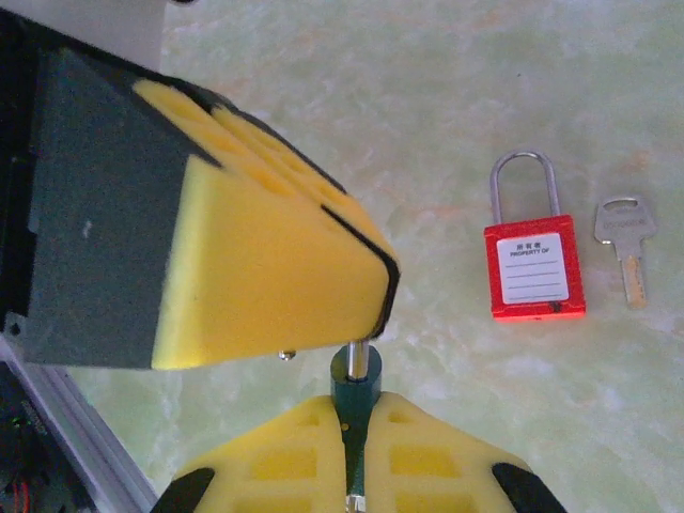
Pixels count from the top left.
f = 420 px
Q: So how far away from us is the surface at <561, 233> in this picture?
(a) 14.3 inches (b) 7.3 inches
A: (b) 7.3 inches
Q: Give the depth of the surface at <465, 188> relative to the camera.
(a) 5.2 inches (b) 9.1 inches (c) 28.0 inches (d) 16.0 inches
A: (b) 9.1 inches
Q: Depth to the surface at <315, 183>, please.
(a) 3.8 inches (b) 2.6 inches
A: (a) 3.8 inches
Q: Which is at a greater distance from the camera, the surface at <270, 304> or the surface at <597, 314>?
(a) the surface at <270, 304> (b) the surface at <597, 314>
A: (b) the surface at <597, 314>
